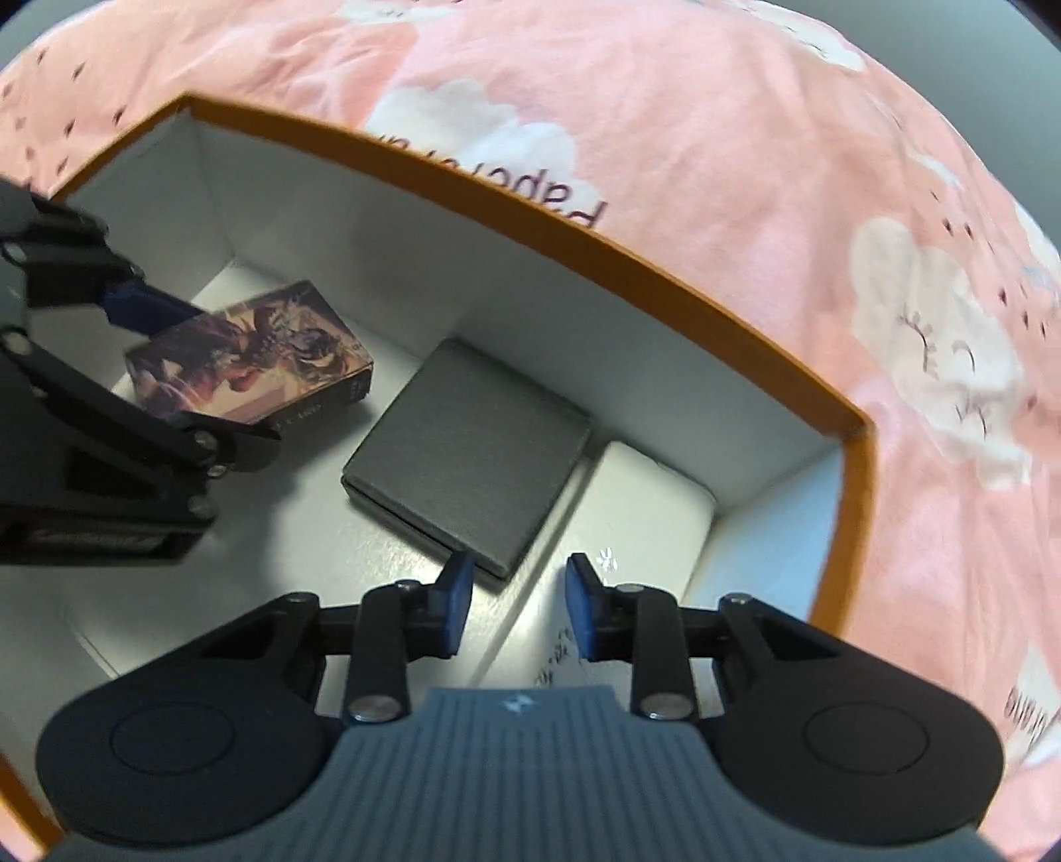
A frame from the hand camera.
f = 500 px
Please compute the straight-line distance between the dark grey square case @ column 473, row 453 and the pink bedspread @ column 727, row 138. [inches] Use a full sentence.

The distance separating the dark grey square case @ column 473, row 453 and the pink bedspread @ column 727, row 138 is roughly 8.0 in.

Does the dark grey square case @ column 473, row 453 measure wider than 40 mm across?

yep

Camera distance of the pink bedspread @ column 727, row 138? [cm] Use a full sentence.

The camera is separated from the pink bedspread @ column 727, row 138 by 20.4 cm.

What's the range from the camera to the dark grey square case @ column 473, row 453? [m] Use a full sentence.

From the lens, the dark grey square case @ column 473, row 453 is about 0.185 m away.

